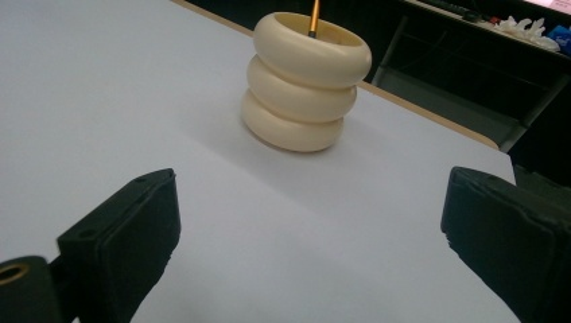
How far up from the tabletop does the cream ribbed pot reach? 100 millimetres
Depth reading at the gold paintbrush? 269 millimetres
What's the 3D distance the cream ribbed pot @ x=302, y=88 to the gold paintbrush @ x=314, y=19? 83 millimetres
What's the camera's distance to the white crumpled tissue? 1091 millimetres
